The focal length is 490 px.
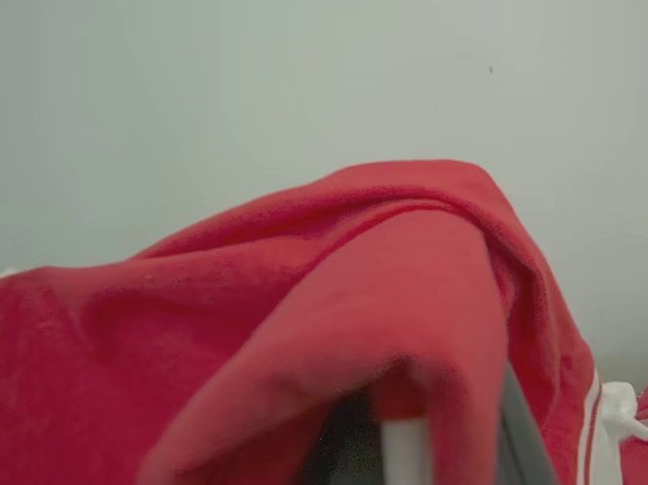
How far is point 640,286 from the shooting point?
57.2 cm

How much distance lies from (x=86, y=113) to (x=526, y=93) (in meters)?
0.550

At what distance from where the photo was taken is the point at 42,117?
0.697 meters

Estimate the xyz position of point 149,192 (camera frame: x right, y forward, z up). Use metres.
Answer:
(-0.223, 0.698, 0.066)

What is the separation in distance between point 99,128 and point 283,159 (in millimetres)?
237

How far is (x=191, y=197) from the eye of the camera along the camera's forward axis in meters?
0.687

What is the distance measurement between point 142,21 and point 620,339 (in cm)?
74.3

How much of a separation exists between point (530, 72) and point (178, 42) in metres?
0.419

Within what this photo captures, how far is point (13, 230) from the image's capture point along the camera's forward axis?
0.770m

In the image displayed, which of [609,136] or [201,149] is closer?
[609,136]

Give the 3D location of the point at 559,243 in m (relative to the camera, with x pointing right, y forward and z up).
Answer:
(0.306, 0.581, -0.002)

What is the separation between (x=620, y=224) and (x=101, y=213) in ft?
2.272

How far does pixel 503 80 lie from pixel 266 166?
314 mm

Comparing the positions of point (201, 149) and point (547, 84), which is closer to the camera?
point (547, 84)

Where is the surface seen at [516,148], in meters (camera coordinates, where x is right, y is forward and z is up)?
(0.234, 0.556, 0.117)

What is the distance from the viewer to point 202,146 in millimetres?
657

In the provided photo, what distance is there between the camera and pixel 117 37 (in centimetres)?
63.5

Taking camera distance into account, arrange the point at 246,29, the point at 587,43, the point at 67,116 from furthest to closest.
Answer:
the point at 67,116
the point at 246,29
the point at 587,43

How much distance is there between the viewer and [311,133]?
0.616 metres

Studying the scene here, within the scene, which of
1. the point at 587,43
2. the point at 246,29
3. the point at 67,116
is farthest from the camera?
the point at 67,116

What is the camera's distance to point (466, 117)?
0.559 m

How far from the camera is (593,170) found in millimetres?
539

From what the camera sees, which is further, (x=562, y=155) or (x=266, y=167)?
(x=266, y=167)
